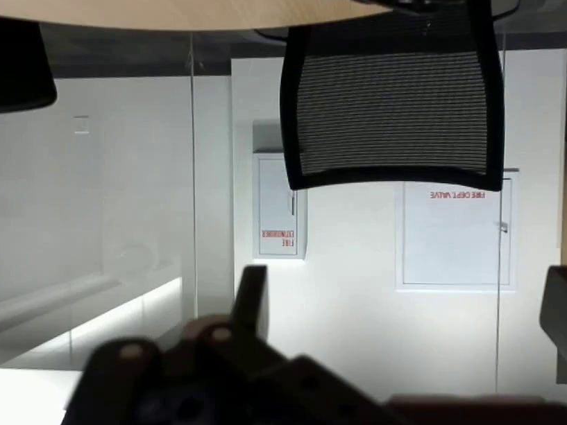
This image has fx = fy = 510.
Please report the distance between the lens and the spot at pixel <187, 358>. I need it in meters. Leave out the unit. 0.115
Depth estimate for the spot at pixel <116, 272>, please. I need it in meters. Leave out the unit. 4.149
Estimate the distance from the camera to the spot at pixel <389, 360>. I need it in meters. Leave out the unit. 3.603
